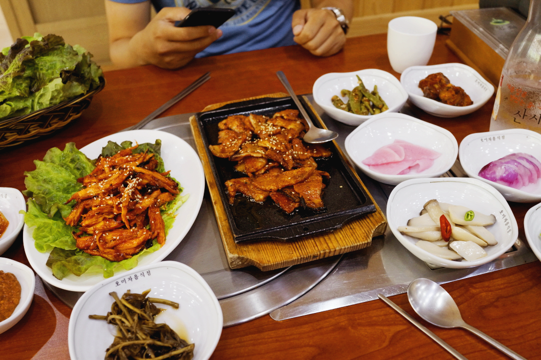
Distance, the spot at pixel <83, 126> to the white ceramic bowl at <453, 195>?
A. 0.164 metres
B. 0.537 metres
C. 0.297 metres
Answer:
B
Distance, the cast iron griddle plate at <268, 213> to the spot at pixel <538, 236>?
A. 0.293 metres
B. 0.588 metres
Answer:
A
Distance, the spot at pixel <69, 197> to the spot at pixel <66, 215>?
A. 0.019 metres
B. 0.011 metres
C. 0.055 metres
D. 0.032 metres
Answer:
D
